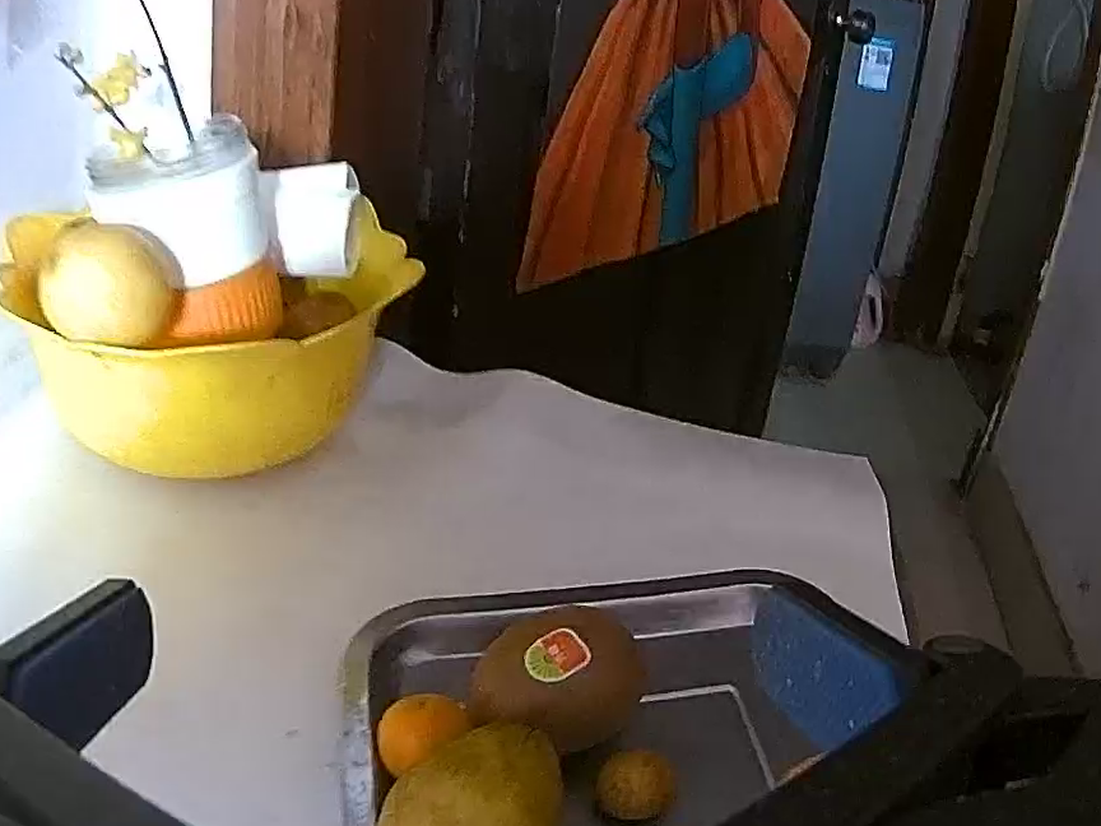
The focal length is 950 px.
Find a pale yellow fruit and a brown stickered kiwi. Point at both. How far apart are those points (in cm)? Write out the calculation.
Pale yellow fruit: pixel (107, 289), depth ≈ 36.6 cm
Brown stickered kiwi: pixel (560, 669), depth ≈ 30.5 cm
Difference in the image plane ≈ 22.1 cm
Depth difference = 36.6 - 30.5 = 6.1 cm
Distance = √(difference in the image plane² + depth difference²) = √(22.1² + 6.1²) = 22.9 cm
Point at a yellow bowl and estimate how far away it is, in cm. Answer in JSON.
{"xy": [191, 411], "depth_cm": 40.5}
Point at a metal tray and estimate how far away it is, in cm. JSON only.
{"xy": [709, 715], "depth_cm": 33.9}
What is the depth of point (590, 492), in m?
0.479
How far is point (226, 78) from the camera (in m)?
0.529
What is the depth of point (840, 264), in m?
1.846
